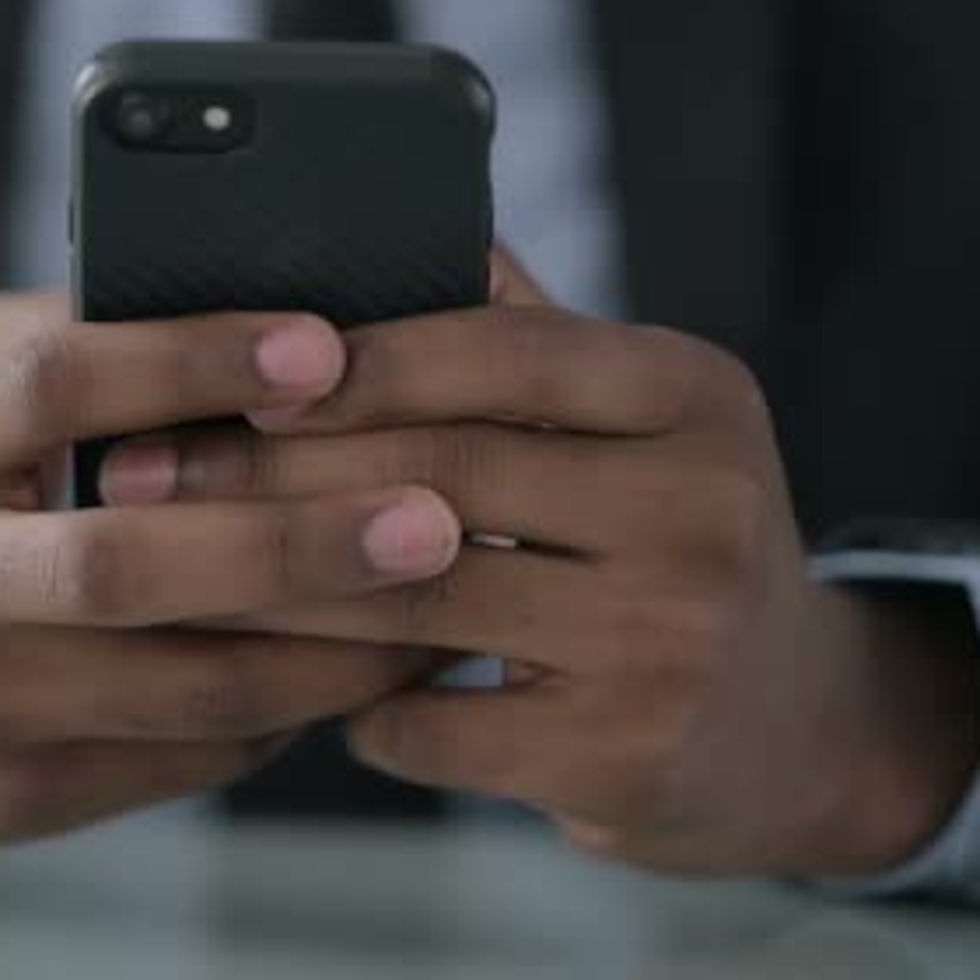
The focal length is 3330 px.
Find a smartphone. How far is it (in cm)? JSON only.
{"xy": [278, 187], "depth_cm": 55.0}
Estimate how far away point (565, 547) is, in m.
0.565
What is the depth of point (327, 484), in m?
0.555
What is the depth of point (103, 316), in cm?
55.9
